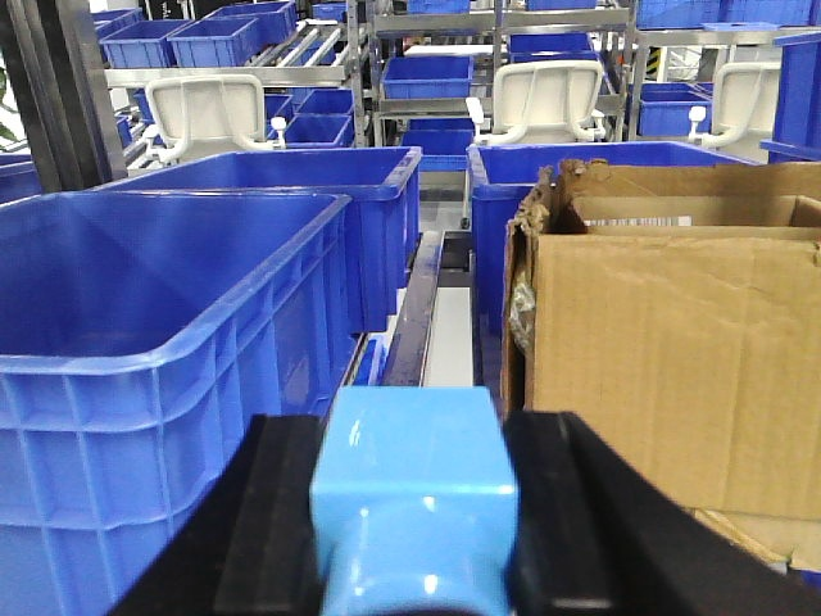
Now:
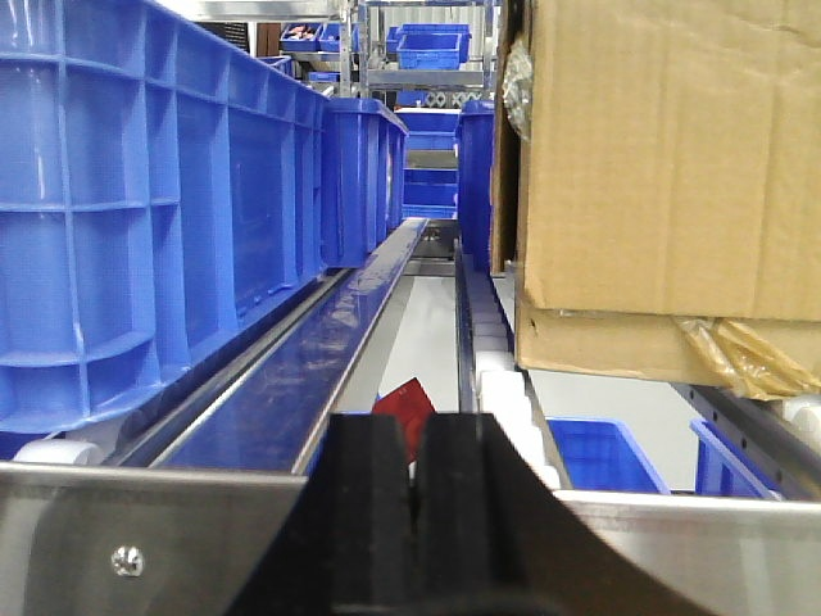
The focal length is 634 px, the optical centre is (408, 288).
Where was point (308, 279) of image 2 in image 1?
[336, 369]
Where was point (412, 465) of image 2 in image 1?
on the gripper
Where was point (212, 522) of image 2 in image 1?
out of view
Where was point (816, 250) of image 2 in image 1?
[779, 458]
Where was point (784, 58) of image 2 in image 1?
[755, 310]
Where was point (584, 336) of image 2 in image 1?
hidden
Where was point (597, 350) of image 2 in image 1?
hidden
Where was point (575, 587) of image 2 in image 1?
on the gripper
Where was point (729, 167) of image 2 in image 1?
[704, 394]
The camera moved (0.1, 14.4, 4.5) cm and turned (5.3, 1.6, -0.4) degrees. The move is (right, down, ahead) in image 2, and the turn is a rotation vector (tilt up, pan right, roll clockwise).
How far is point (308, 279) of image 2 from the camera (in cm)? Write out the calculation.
In image 1: (336, 369)
Lens distortion: small
Corrected for the turn = (336, 369) rotated by (-5.3, -1.6, 0.4) degrees = (316, 429)
Shift in y = 429 − 279 = 150 px
Pixels from centre = 429 − 288 = 141 px
Depth = (focal length × move down − pixels from centre × move ahead) / shift = (634 × 14.4 − 141 × 4.5) / 150 = (9129.6 − 634.5) / 150 = 8495.1 / 150 = 56.6 cm
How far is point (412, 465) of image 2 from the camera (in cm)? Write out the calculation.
In image 1: it moves with the camera, so can't triangulate
Depth by eye ≈ 9.8 cm
